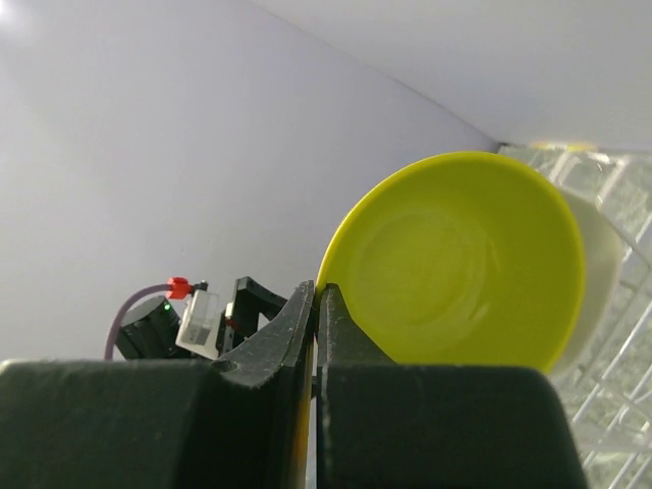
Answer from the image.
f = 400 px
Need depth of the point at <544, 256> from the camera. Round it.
around 16 cm
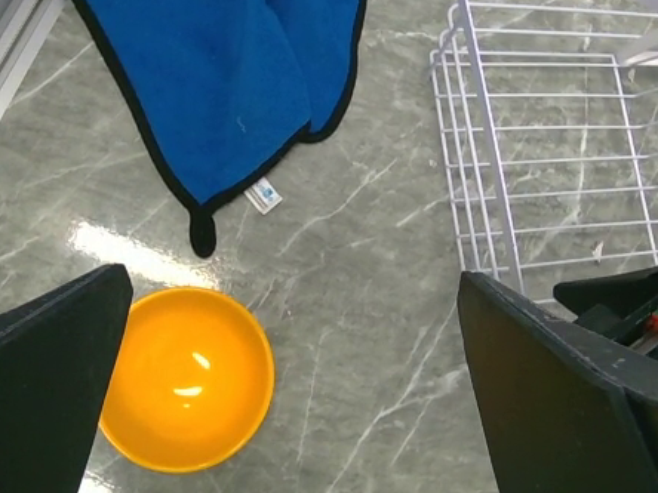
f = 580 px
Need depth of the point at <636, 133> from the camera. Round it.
around 57 cm
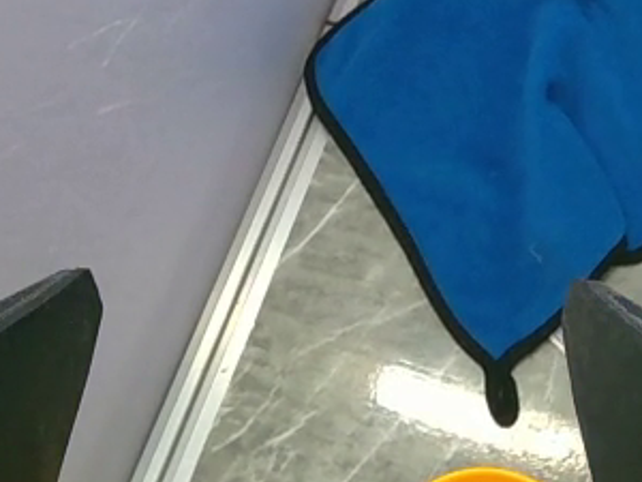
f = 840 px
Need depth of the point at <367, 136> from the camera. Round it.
around 58 cm
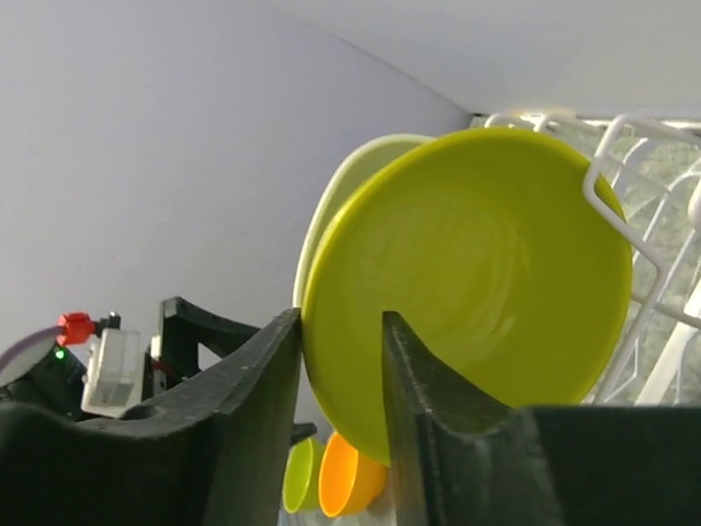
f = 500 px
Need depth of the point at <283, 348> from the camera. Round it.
around 12 cm
